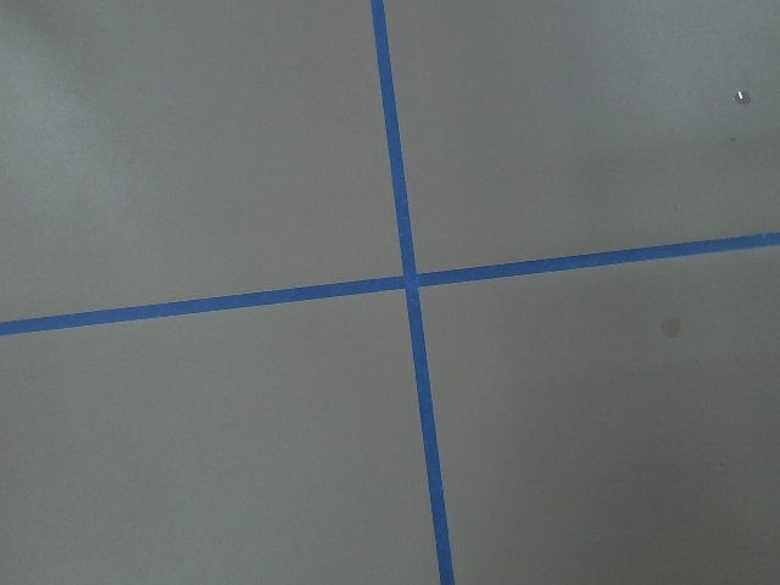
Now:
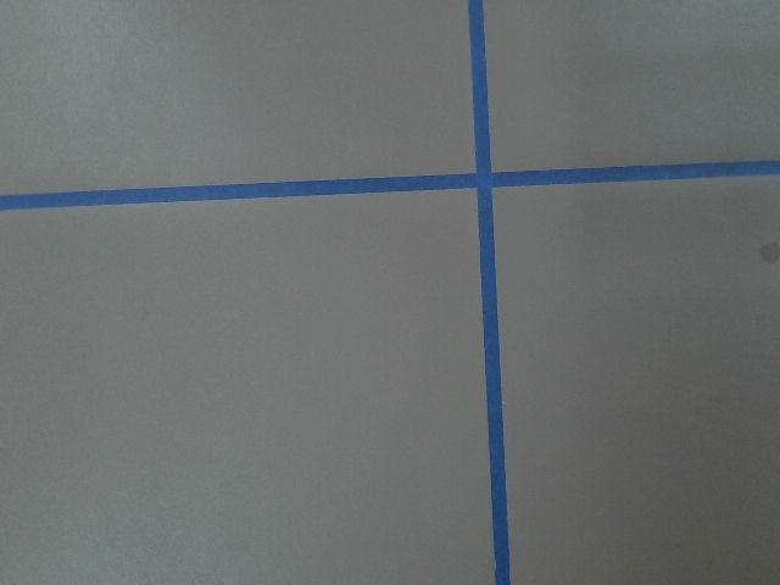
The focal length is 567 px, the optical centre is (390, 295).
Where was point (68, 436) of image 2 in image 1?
[43, 547]
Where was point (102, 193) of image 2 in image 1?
[67, 317]
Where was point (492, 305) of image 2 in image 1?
[427, 393]
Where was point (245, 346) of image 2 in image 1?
[204, 449]
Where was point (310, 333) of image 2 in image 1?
[263, 432]
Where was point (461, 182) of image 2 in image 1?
[390, 284]
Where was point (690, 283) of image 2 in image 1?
[602, 360]
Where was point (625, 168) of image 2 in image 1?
[535, 262]
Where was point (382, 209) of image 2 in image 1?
[321, 313]
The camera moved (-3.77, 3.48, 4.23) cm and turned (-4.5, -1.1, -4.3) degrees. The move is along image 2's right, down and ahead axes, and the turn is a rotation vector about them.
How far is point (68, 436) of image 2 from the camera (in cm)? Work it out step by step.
In image 1: (43, 547)
Lens distortion: small
With the camera's turn undone = (43, 547) rotated by (4.5, 1.1, 4.3) degrees = (52, 468)
Parallax in y = 468 − 436 = 32 px
Pixels from centre = 468 − 295 = 173 px
Depth = (focal length × move down − pixels from centre × move ahead) ÷ parallax = (567 × 3.48 − 173 × 4.23) ÷ 32 = (1973.16 − 731.79) ÷ 32 = 1241.37 ÷ 32 = 38.8 cm
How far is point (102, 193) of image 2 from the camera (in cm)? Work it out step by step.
In image 1: (67, 317)
Lens distortion: small
With the camera's turn undone = (67, 317) rotated by (4.5, 1.1, 4.3) degrees = (82, 249)
Parallax in y = 249 − 193 = 56 px
Pixels from centre = 249 − 295 = -46 px
Depth = (focal length × move down − pixels from centre × move ahead) ÷ parallax = (567 × 3.48 − (-46) × 4.23) ÷ 56 = (1973.16 − (-194.58)) ÷ 56 = 2167.74 ÷ 56 = 38.7 cm
